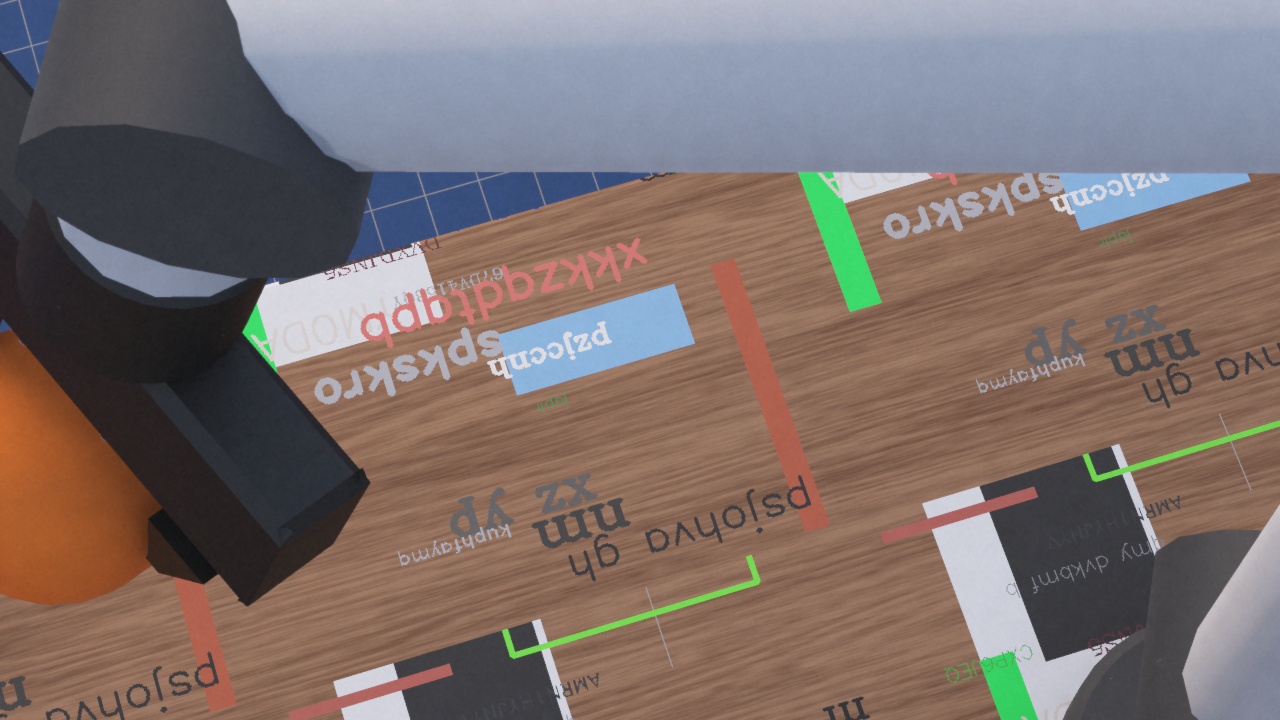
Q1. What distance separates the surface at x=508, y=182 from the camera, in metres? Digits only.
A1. 1.871

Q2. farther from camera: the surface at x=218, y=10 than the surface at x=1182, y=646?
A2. No

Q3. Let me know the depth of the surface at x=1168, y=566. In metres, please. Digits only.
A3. 0.890

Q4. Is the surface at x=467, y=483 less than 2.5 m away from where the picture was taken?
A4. Yes

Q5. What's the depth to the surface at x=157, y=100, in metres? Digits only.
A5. 0.629

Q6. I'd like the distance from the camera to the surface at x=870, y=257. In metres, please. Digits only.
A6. 1.049

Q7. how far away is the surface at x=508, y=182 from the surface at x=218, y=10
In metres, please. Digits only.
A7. 1.234

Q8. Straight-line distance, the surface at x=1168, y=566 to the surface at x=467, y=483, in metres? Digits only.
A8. 0.247

